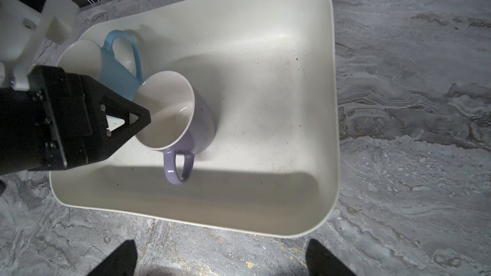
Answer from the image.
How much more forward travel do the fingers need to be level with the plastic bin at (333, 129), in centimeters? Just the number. 9.1
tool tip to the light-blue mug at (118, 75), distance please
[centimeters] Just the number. 25.5
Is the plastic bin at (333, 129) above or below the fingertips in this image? above
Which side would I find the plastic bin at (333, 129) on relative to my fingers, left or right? right
